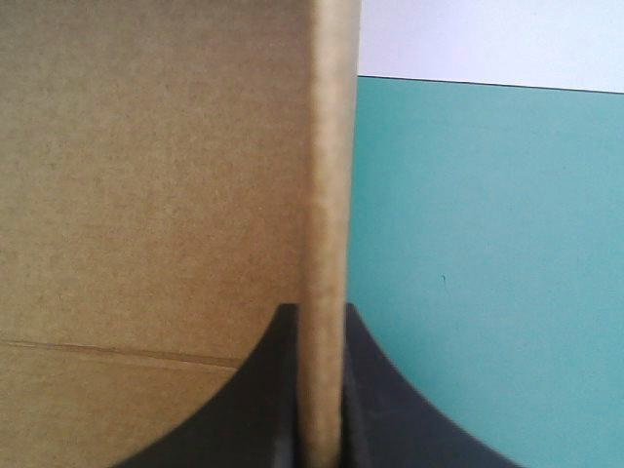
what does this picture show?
a close-up of the edge of something brown that looks like a cardboard box, with dark gripper fingers at the bottom and a teal and whitish background on the right.
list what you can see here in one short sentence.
a brown cardboard-like surface with a pale edge, a teal surface, a whitish area and dark gripper fingers.
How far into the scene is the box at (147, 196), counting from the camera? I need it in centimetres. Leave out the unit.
15.7
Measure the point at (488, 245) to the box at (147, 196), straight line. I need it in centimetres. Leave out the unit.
33.7
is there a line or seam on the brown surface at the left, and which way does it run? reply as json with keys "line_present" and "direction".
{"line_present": true, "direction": "roughly horizontal"}
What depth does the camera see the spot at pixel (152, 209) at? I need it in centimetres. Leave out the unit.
15.8
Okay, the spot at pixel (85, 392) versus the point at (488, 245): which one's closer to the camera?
spot at pixel (85, 392)
